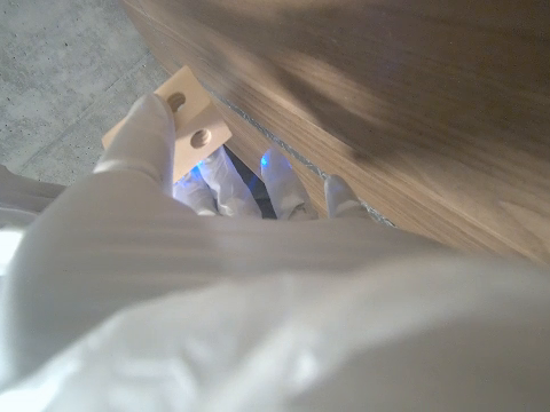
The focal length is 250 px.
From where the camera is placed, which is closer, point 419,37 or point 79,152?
point 419,37

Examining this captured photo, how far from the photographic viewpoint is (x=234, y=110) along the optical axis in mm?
398

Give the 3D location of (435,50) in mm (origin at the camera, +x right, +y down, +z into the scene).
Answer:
(63, -56, 109)

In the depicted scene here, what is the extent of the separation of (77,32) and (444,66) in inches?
29.71

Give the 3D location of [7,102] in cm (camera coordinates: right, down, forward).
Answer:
(-61.9, -22.1, 53.3)

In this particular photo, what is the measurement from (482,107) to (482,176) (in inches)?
1.42

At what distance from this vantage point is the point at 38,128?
0.595m

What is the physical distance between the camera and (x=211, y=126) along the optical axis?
0.143m

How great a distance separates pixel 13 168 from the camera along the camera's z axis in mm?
604

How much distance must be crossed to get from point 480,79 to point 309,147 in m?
0.168

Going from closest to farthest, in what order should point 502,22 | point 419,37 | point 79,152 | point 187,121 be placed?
1. point 502,22
2. point 419,37
3. point 187,121
4. point 79,152

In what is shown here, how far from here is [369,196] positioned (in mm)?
238

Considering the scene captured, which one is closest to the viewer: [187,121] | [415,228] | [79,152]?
[187,121]

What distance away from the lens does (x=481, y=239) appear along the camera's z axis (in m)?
0.162

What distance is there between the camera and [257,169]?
1.920 feet

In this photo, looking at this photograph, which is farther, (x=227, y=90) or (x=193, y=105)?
(x=227, y=90)

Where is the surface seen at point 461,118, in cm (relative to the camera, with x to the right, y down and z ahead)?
(8.0, -3.5, 12.0)

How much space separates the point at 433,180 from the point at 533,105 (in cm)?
6.5

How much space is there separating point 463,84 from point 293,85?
125 millimetres

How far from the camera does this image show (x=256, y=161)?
530 millimetres

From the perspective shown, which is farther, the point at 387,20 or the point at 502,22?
the point at 387,20

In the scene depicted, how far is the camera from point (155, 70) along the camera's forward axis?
27.69 inches
